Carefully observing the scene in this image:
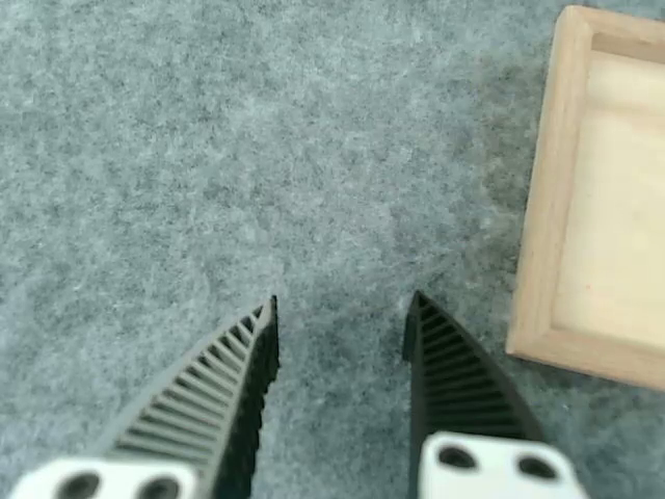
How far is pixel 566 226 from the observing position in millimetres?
150

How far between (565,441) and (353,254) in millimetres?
85

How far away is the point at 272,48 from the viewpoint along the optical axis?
169mm

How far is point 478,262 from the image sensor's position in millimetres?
152

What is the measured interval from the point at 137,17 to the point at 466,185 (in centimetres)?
13.2

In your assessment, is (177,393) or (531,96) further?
(531,96)

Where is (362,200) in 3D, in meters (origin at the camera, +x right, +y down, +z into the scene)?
(0.010, -0.018, 0.157)

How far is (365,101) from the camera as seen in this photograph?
0.164 metres

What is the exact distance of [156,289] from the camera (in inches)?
5.98

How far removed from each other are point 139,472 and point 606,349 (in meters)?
0.127

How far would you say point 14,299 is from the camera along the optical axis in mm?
151

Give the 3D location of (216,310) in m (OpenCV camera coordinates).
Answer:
(-0.037, 0.018, 0.150)

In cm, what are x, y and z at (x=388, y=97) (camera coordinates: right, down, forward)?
(1.9, -5.5, 16.5)

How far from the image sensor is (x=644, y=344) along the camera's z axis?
0.141 m

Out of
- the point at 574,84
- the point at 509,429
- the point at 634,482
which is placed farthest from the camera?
the point at 574,84

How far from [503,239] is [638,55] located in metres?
0.082

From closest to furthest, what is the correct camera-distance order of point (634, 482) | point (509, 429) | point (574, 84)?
point (509, 429) < point (634, 482) < point (574, 84)

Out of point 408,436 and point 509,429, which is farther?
point 408,436

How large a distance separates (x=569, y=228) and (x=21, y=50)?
200 mm

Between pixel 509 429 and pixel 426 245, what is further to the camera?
pixel 426 245

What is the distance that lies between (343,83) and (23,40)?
0.385 feet

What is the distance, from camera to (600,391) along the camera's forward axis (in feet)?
0.471

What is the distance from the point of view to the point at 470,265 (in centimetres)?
15.2
